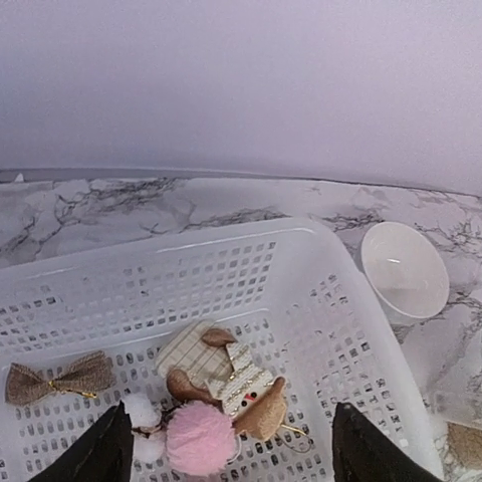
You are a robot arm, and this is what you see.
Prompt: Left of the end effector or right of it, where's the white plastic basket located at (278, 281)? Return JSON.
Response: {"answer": "right"}

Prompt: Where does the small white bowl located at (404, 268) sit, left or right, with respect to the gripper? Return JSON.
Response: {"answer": "right"}

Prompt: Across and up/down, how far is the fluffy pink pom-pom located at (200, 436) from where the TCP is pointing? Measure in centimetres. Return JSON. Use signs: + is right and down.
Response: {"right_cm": -2, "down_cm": 13}

